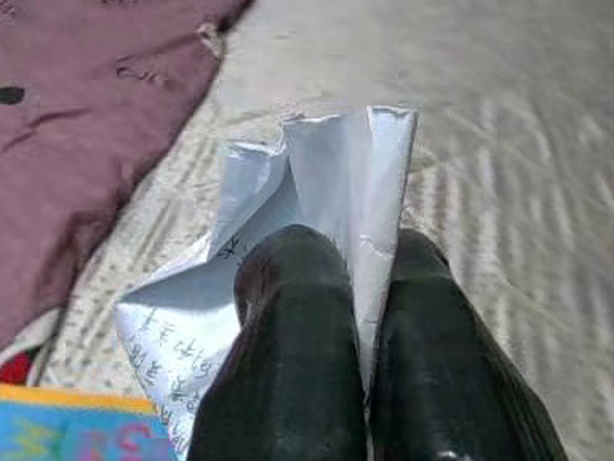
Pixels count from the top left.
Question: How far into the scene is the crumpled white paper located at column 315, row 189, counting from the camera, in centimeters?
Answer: 11.0 centimeters

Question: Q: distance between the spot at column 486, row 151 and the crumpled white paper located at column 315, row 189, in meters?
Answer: 0.707 meters

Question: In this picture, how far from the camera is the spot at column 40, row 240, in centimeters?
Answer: 56.2 centimeters

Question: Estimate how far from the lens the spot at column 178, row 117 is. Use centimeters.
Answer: 77.5 centimeters

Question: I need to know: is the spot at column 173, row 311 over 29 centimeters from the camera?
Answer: No

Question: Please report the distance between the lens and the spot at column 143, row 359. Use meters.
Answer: 0.128 meters

